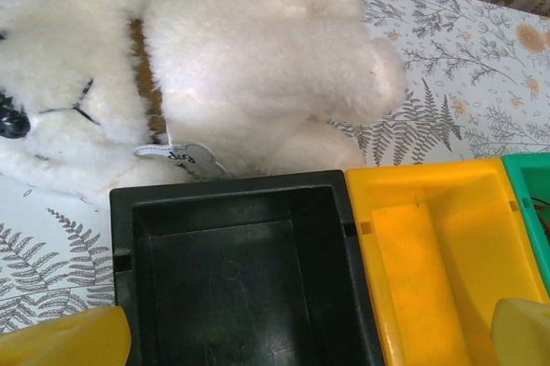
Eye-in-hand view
the yellow bin seen at (446, 246) range from camera ... 28.4 cm
the black plastic bin seen at (243, 294) left or right of hand ... Left
the yellow bin seen at (446, 246) lateral side vs the fingertips ... Right
the black plastic bin seen at (243, 294) along-axis distance ahead of gripper ... 11.6 cm
